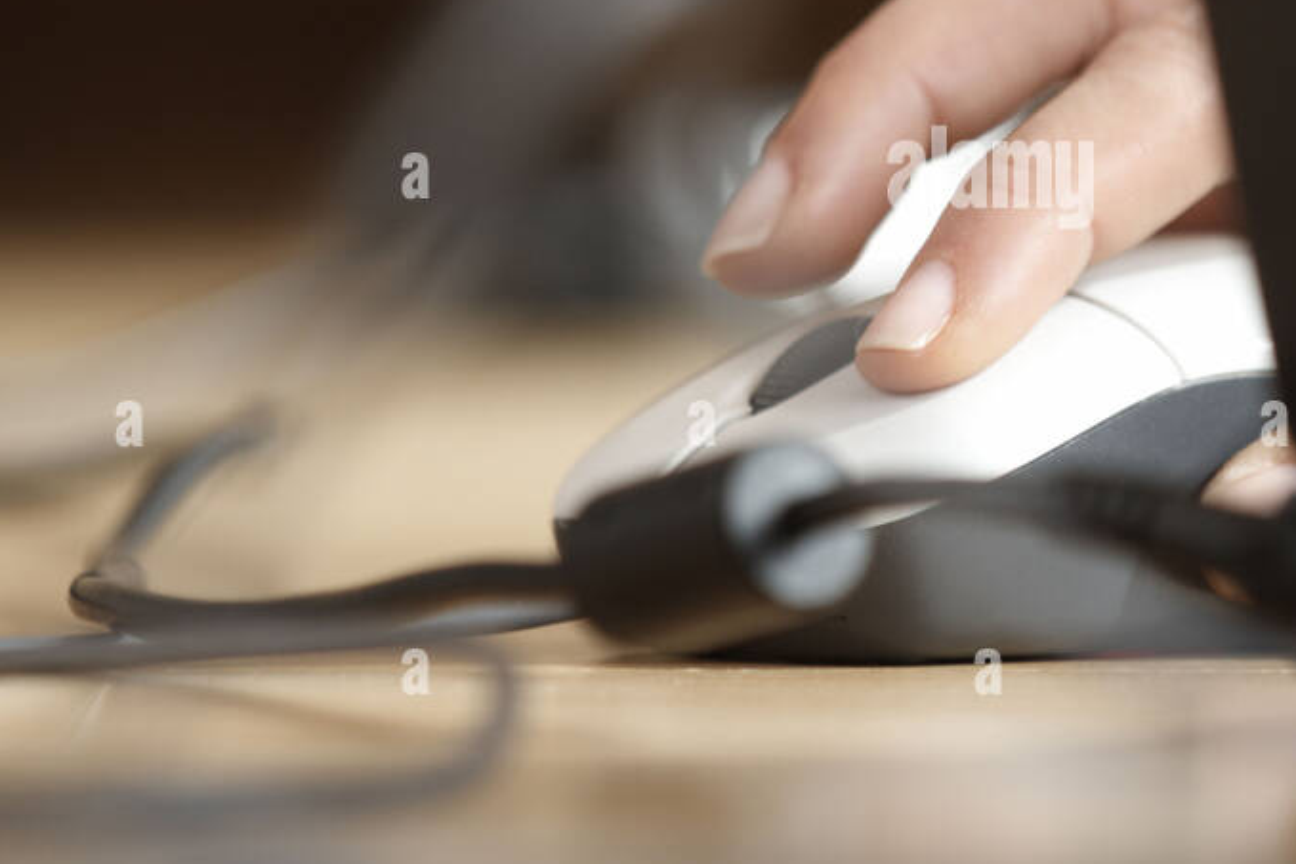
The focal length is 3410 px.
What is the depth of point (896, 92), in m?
0.452
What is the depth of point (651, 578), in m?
0.328
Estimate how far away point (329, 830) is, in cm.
30.4
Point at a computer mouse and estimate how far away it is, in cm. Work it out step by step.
Location: (1006, 418)
Opposite edges: (560, 523), (1274, 409)
Span in pixels = sqrt((1274 - 560)**2 + (523 - 409)**2) = 723 px
Physical span ~ 8.3 cm
Depth = focal length * physical span / span in pixels = 3410 * 8.3 / 723 = 39.1 cm
